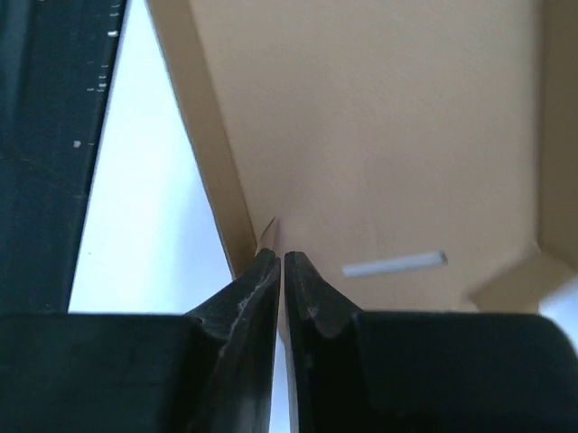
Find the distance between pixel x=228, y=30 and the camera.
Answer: 15.9 centimetres or so.
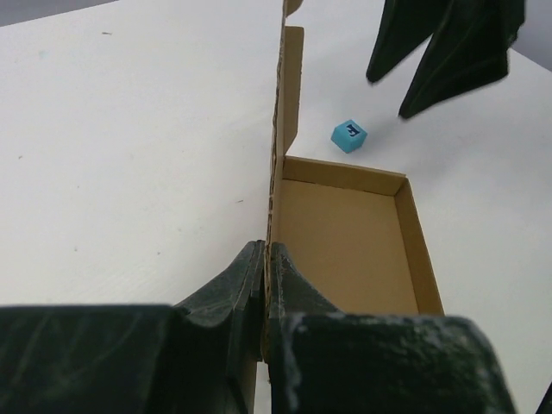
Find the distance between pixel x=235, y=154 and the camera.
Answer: 37.2 centimetres or so.
